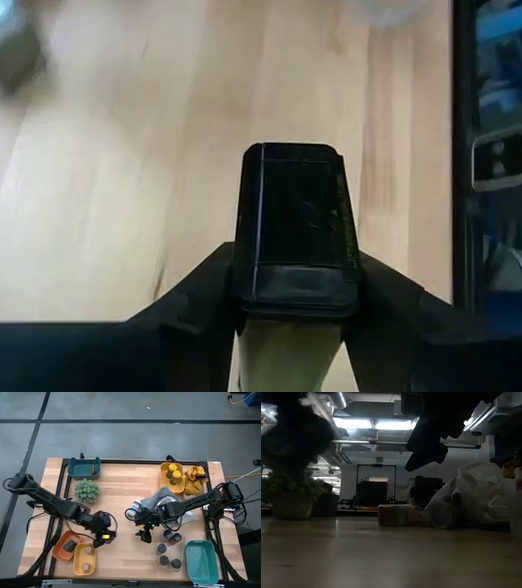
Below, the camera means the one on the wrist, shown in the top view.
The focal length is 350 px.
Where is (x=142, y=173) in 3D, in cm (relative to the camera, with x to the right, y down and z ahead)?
(-7.6, -1.4, 22.4)

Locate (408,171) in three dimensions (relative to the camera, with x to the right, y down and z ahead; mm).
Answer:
(122, -20, 299)

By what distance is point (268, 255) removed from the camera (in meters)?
0.080

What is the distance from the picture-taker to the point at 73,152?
0.212 meters

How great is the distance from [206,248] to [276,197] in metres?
0.148

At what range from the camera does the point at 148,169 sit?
225mm

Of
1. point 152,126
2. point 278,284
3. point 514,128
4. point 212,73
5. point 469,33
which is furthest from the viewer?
point 469,33

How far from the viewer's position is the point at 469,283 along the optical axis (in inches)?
11.56

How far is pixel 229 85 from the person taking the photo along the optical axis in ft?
0.846

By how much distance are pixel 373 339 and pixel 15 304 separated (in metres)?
0.196

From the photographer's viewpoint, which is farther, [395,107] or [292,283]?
[395,107]

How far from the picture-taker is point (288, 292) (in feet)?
0.247

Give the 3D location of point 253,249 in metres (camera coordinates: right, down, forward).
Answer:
(-0.002, 0.012, 0.081)

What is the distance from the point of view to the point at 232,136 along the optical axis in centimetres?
25.0

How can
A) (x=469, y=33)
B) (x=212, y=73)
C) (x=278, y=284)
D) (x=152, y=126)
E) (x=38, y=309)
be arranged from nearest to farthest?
1. (x=278, y=284)
2. (x=38, y=309)
3. (x=152, y=126)
4. (x=212, y=73)
5. (x=469, y=33)

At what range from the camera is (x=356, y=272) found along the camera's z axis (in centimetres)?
7.9

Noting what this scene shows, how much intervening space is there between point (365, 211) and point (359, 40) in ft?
0.492

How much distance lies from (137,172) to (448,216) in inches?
9.98

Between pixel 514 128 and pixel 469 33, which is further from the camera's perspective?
pixel 469 33

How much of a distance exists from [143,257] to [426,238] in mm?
221

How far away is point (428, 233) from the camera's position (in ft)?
0.963

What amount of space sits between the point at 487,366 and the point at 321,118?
0.821ft

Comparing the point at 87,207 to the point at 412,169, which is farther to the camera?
the point at 412,169
